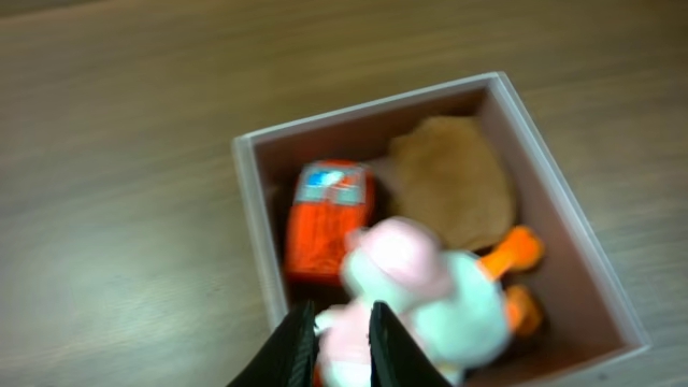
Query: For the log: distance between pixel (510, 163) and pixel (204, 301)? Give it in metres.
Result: 0.258
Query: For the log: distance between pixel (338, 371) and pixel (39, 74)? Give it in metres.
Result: 0.426
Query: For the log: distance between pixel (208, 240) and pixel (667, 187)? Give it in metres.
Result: 0.414
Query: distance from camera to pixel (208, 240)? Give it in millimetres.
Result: 300
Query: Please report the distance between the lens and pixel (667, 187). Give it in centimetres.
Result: 31.4
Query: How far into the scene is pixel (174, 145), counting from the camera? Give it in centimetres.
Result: 33.2
